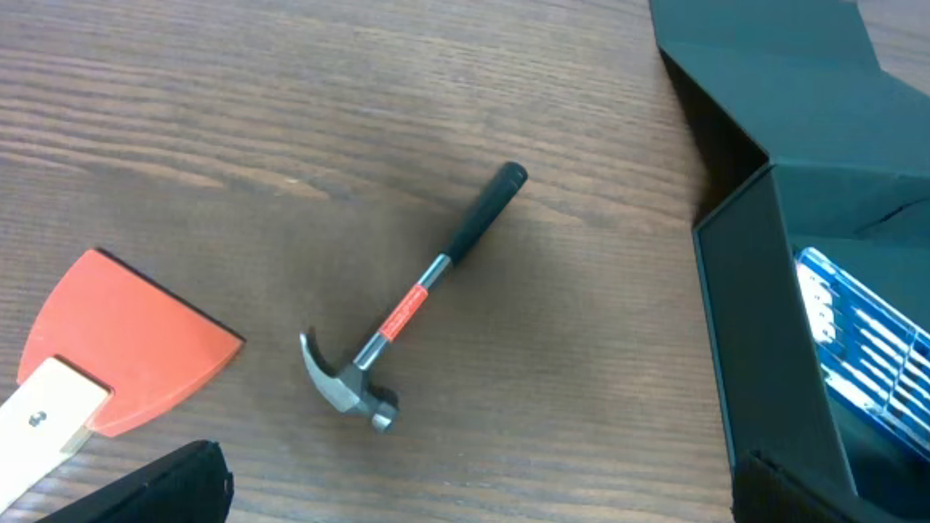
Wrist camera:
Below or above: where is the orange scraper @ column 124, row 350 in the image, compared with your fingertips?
In the image, the orange scraper @ column 124, row 350 is above the fingertips.
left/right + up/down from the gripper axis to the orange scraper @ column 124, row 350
Shift 0.179 metres to the left and 0.068 metres down.
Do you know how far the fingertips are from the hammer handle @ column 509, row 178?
Estimated at 0.259 metres.
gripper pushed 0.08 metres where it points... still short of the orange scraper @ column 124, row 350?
Yep.
